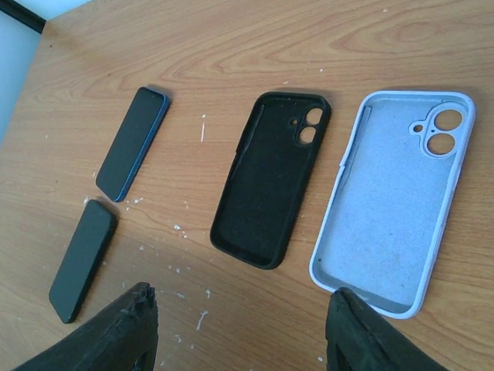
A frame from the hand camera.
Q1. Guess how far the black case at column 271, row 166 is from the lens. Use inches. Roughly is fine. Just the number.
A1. 12

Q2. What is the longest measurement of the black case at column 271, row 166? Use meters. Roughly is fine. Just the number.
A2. 0.15

